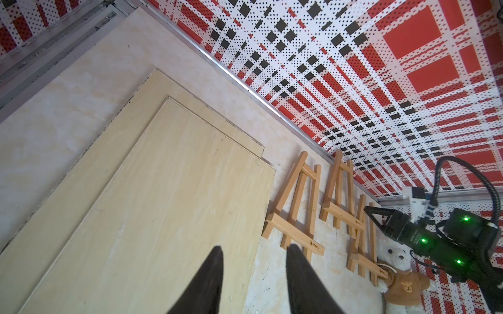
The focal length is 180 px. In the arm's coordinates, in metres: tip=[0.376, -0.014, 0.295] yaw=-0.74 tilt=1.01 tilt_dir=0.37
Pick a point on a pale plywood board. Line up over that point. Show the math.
Pale plywood board: pixel (184, 198)
Spot straight below the gripper: (163, 241)
Gap right in the picture ≈ 0.023 m
Gap up in the picture ≈ 0.067 m
Picture right, in the arm's axes = (cos(yaw), sin(yaw)) = (cos(-0.74), sin(-0.74)) = (0.738, -0.674)
Picture up, in the arm's axes = (-sin(yaw), cos(yaw)) = (0.674, 0.738)
Move = gap right × picture right + gap up × picture up = 0.023 × (0.738, -0.674) + 0.067 × (0.674, 0.738) = (0.062, 0.034) m
Goal = tip + move = (0.376, -0.014) + (0.062, 0.034) = (0.438, 0.020) m
Distance to move = √(0.062² + 0.034²) = 0.071 m
Lined up before moving (within 0.02 m)? 0.071 ≥ 0.02, so no
